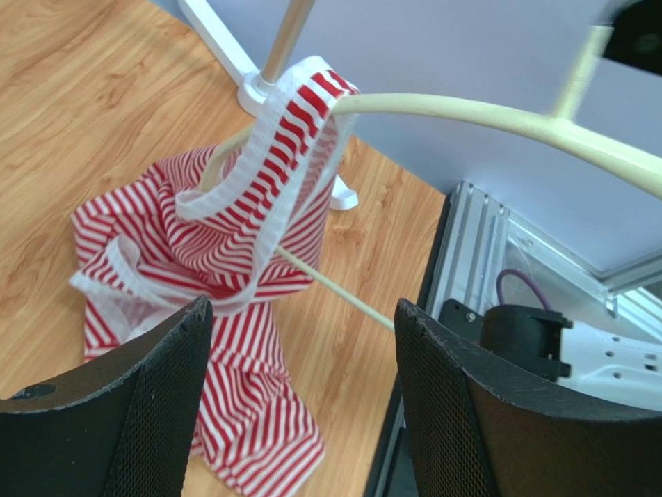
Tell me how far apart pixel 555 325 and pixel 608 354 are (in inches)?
1.78

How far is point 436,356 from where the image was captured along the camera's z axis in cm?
10.4

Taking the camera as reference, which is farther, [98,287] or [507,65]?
[507,65]

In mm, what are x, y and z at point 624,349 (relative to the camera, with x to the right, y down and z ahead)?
(245, 85, 388)

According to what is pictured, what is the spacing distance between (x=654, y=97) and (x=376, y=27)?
0.327 meters

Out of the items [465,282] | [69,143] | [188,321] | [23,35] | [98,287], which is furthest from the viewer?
[465,282]

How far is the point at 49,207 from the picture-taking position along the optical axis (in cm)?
40.8

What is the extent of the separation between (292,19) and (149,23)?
216 millimetres

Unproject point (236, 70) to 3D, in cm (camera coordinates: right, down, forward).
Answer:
(-12.0, -22.4, 56.4)

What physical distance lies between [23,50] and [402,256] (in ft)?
1.613

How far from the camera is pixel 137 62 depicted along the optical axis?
0.526 metres

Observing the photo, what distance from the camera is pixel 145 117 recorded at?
1.631 ft

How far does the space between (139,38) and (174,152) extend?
169 millimetres

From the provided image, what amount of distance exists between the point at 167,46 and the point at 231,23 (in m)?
0.105

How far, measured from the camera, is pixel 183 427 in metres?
0.115

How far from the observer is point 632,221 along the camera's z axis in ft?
2.169

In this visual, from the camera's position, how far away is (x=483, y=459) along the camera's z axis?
7.8 centimetres

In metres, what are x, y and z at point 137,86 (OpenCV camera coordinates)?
(-0.225, -0.188, 0.511)

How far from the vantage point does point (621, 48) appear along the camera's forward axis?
207mm

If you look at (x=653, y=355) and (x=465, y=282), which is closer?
(x=653, y=355)

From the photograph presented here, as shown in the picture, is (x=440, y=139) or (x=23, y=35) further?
(x=440, y=139)

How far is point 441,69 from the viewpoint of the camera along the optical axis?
0.581 m

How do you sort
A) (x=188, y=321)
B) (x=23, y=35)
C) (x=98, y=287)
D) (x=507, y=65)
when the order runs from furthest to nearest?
(x=507, y=65) → (x=23, y=35) → (x=98, y=287) → (x=188, y=321)
